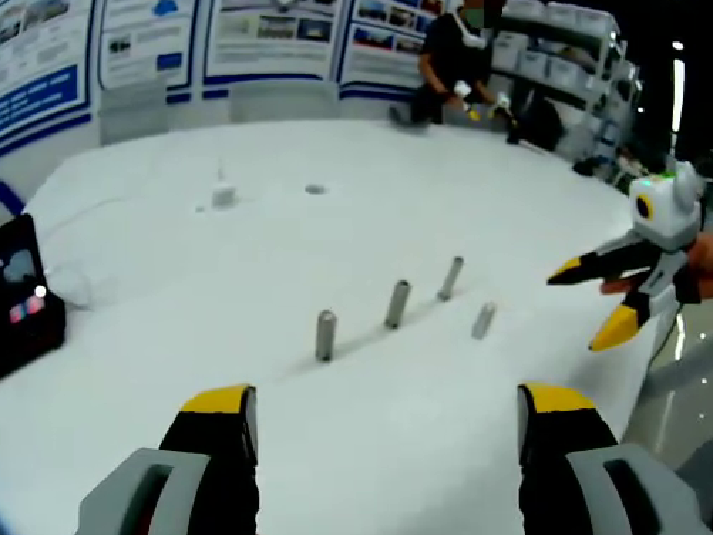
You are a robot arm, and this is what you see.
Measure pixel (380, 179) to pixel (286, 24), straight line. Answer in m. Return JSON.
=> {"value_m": 1.789}
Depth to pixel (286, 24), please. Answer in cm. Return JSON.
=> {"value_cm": 152.0}
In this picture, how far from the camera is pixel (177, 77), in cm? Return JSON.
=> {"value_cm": 140.0}
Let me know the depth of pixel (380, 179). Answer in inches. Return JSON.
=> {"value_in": 24.2}
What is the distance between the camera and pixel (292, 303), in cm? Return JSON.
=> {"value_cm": 31.5}
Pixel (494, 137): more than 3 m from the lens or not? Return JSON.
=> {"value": false}
